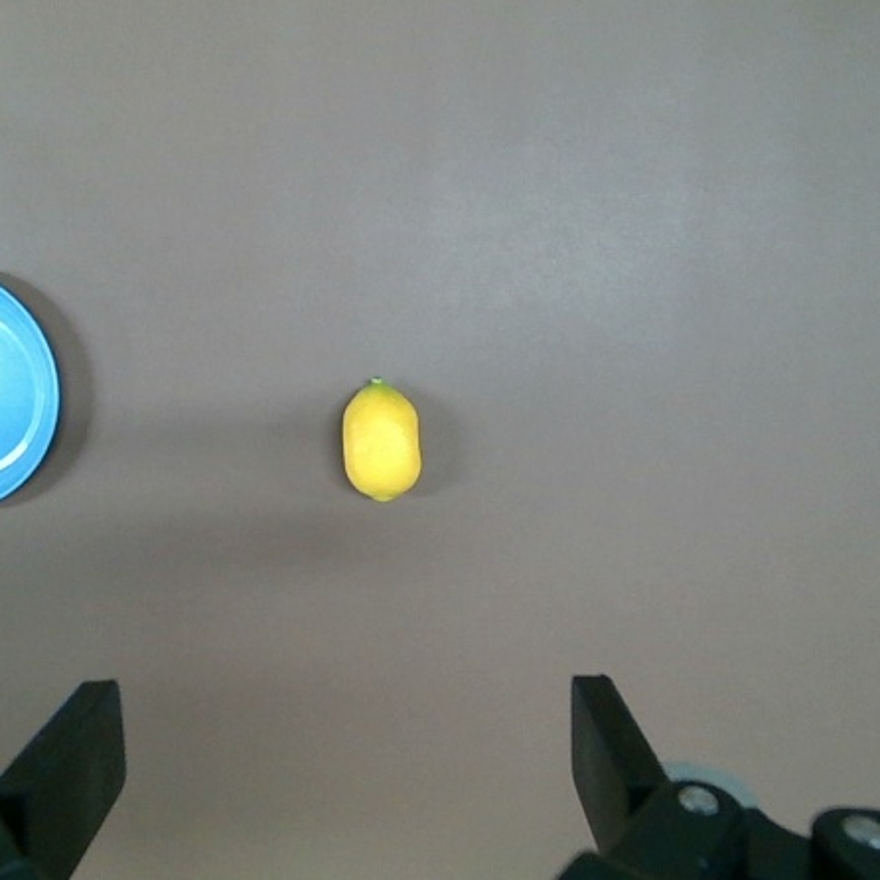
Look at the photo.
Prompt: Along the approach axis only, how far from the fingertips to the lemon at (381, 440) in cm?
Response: Approximately 38.0 cm

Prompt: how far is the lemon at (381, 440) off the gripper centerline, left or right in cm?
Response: Right: 0.2 cm

